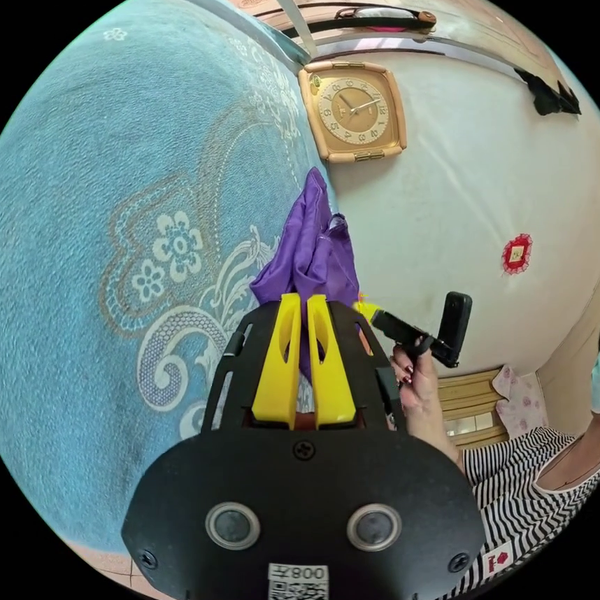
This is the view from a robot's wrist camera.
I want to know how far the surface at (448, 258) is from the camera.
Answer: The depth is 95.6cm.
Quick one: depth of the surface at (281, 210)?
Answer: The camera is 28.1cm from the surface at (281, 210).
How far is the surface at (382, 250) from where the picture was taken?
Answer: 102.8cm.
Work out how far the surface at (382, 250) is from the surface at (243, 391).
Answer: It's about 112.2cm.
